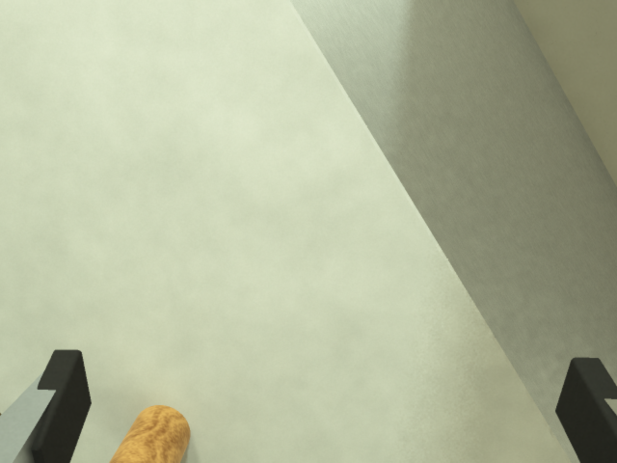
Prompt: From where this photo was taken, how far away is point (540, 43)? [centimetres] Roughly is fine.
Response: 96

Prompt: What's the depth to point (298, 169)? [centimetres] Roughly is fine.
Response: 40

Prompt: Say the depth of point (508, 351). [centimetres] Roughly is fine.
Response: 108

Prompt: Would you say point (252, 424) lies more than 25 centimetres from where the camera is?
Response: yep

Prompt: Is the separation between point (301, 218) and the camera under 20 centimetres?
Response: nope

